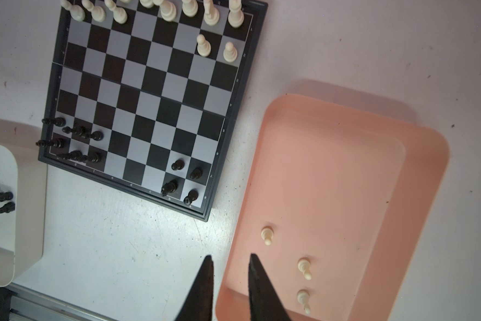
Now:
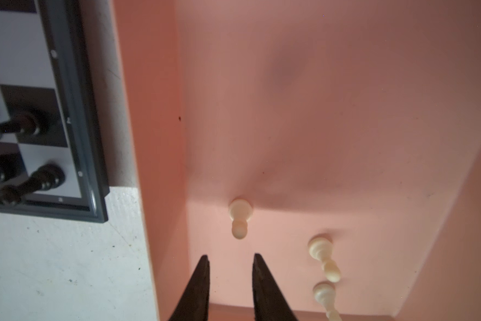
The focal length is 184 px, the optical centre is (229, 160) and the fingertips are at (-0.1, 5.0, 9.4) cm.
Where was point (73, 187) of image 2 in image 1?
[199, 202]
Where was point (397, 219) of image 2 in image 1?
[344, 258]
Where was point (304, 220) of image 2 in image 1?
[297, 247]
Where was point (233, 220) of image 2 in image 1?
[262, 238]
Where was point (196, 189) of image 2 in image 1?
[247, 218]
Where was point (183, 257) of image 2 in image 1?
[232, 252]
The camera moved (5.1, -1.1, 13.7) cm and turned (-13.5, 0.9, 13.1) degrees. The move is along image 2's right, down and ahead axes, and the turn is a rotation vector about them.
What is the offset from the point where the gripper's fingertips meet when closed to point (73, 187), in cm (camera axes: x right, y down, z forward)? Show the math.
Same point in image 1: (199, 202)
Lens distortion: small
Without the rotation = (199, 202) rotated by (13.5, -0.9, -13.1) degrees = (202, 164)
Disparity in x = 202 − 73 = 129 px
Pixels from centre = 202 − 229 = -27 px
Depth = (focal length × move right − pixels from centre × move ahead) ÷ disparity = (184 × 5.1 − (-27) × 13.7) ÷ 129 = (938.4 − (-369.9)) ÷ 129 = 1308.3 ÷ 129 = 10.1 cm
Right of the camera = (x − centre x) × depth ÷ focal length = (73 − 229) × 10.1 ÷ 184 = -8.6 cm
Down from the camera = (y − centre y) × depth ÷ focal length = (187 − 160) × 10.1 ÷ 184 = 1.5 cm
From the fingertips = (right, down, depth) − fingertips = (-8.6, 1.5, 10.1) − (-0.1, 5.0, 9.4) = (-8.5, -3.5, 0.7) cm
Between the fingers? no
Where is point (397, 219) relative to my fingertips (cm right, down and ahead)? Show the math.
Same point in image 1: (344, 258)
Lens distortion: small
Without the rotation = (344, 258) rotated by (13.5, -0.9, -13.1) degrees = (345, 182)
Disparity in x = 345 − 397 = -52 px
Pixels from centre = 345 − 229 = 116 px
Depth = (focal length × move right − pixels from centre × move ahead) ÷ disparity = (184 × 5.1 − 116 × 13.7) ÷ (-52) = (938.4 − 1589.2) ÷ (-52) = -650.8 ÷ (-52) = 12.5 cm
Right of the camera ≈ 11.5 cm
Down from the camera ≈ 3.8 cm
From the fingertips = (right, down, depth) − fingertips = (11.5, 3.8, 12.5) − (-0.1, 5.0, 9.4) = (11.6, -1.2, 3.1) cm
Between the fingers? no
